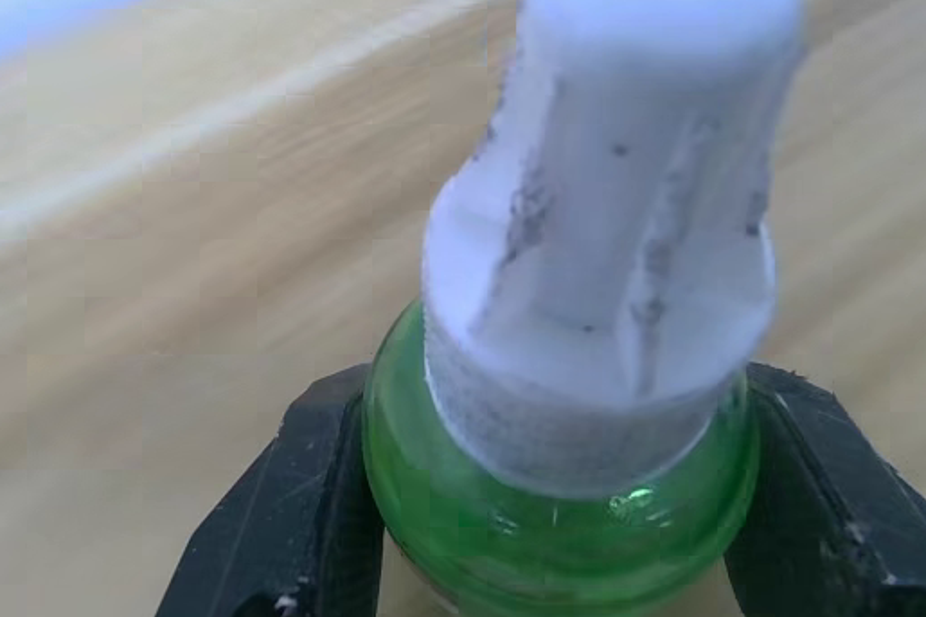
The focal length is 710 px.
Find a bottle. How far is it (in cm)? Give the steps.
Pixel: (561, 438)
Edge pixels: (425, 254), (773, 291)
Size in pixels = sqrt((773 - 425)**2 + (291 - 254)**2) = 350 px
Real size ~ 2.8 cm
Distance from the camera = focal length * real size / size in pixels = 710 * 2.8 / 350 = 5.7 cm
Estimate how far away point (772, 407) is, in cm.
7.3
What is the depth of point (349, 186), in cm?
14.2
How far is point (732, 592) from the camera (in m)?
0.08
